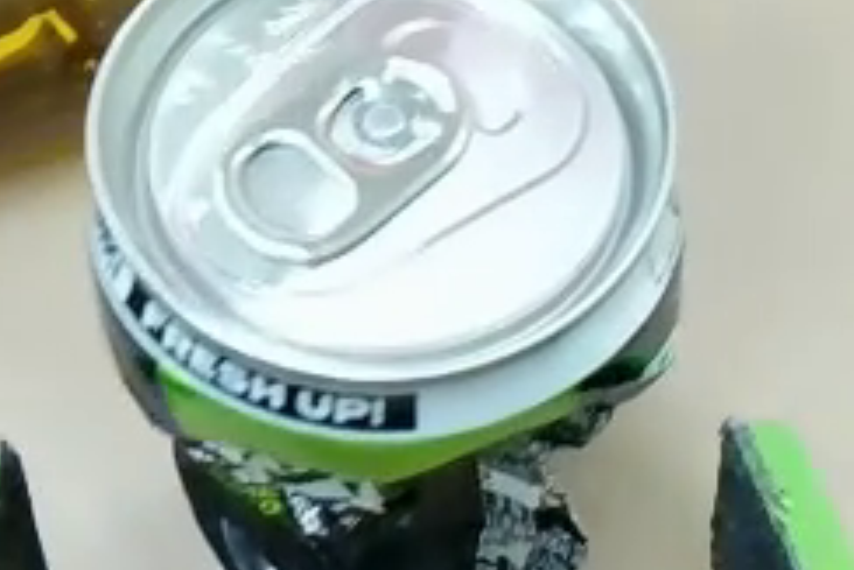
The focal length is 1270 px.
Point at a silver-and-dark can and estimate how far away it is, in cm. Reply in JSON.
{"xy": [386, 124], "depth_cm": 11.4}
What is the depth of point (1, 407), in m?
0.232
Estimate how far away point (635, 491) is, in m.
0.217
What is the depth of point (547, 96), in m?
0.115
